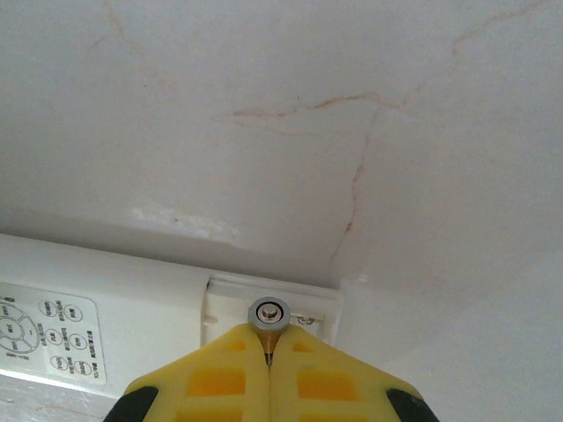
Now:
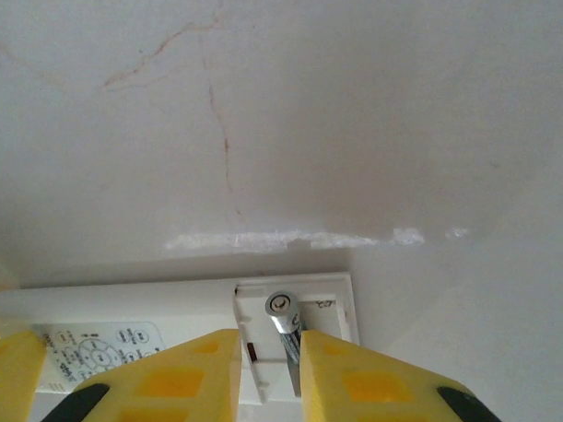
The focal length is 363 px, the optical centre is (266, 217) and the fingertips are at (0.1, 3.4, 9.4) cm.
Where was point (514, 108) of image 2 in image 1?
out of view
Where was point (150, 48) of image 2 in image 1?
[312, 99]
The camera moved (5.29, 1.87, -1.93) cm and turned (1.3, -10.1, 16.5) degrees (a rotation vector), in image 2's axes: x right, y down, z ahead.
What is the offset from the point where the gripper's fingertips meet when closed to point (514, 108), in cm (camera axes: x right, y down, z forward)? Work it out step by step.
Same point in image 1: out of view, so can't triangulate
Depth by eye ≈ 9.3 cm
Right of the camera = (x − centre x) × depth / focal length = (514 − 266) × 9.3 / 363 = 6.4 cm
Down from the camera = (y − centre y) × depth / focal length = (108 − 217) × 9.3 / 363 = -2.8 cm
From the fingertips = (right, down, depth) − fingertips = (6.4, -2.8, 9.3) − (0.1, 3.4, 9.4) = (6.3, -6.2, -0.1) cm
Would the fingertips close on that exact spot? no
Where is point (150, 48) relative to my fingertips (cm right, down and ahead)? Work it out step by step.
Same point in image 1: (312, 99)
Lens distortion: small
With the camera's turn undone = (312, 99) rotated by (-1.3, 10.1, -16.5) degrees = (342, 87)
Disparity in x = 342 − 150 = 192 px
Pixels from centre = 342 − 266 = 76 px
Depth = (focal length × move right − pixels from centre × move ahead) / disparity = (363 × 5.29 − 76 × (-1.93)) / 192 = (1920.27 − (-146.68)) / 192 = 2066.95 / 192 = 10.8 cm
Right of the camera = (x − centre x) × depth / focal length = (150 − 266) × 10.8 / 363 = -3.5 cm
Down from the camera = (y − centre y) × depth / focal length = (48 − 217) × 10.8 / 363 = -5.0 cm
From the fingertips = (right, down, depth) − fingertips = (-3.5, -5.0, 10.8) − (0.1, 3.4, 9.4) = (-3.6, -8.4, 1.4) cm
Would the fingertips close on that exact spot? no
